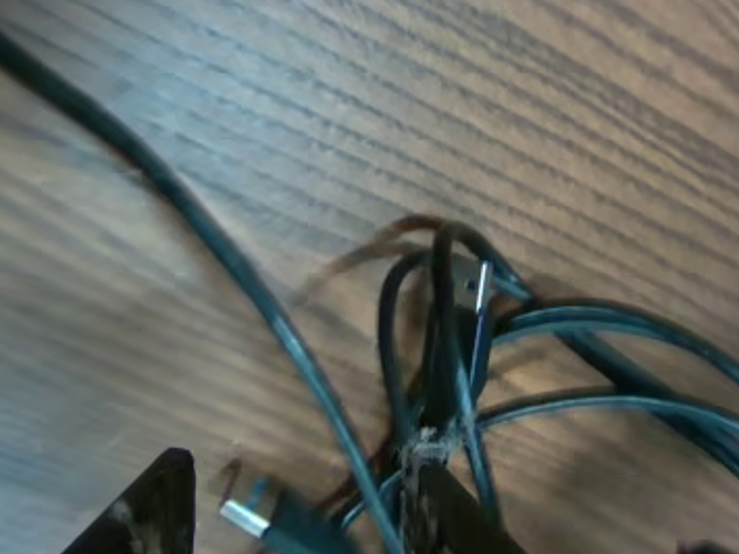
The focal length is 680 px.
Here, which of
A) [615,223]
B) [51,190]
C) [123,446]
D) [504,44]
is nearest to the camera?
[51,190]

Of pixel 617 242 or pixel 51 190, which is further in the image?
pixel 617 242

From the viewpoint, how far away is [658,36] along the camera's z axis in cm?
20.8

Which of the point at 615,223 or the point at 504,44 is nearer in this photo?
the point at 504,44

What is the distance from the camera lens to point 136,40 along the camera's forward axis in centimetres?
14.2

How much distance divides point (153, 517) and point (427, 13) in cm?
14.2

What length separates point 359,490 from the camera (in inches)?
7.62

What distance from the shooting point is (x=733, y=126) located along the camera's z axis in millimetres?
231

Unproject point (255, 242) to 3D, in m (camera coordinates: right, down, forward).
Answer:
(-0.028, -0.008, 0.165)

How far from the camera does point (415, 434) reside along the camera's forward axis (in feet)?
0.638

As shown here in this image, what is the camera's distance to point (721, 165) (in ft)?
0.765

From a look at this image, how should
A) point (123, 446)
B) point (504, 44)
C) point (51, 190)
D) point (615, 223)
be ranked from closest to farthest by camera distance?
point (51, 190) → point (123, 446) → point (504, 44) → point (615, 223)

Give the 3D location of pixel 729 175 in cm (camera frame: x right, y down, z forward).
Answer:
(12.0, -3.4, 23.6)

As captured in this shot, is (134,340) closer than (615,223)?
Yes

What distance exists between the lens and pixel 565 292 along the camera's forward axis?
0.215 meters

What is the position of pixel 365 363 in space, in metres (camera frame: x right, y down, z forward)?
(-0.002, 0.024, 0.188)

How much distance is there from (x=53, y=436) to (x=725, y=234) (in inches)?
8.69

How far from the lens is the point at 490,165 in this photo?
191 mm

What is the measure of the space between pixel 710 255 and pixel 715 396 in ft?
0.181

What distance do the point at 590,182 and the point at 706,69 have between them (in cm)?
5.6

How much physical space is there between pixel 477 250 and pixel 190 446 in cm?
9.4

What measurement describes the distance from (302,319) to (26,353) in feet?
0.219

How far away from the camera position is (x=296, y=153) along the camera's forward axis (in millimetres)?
164
